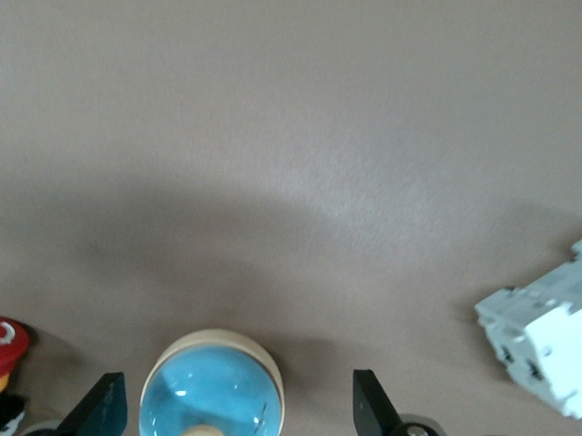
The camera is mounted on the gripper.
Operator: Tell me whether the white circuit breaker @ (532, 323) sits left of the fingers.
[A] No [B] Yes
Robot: [A]
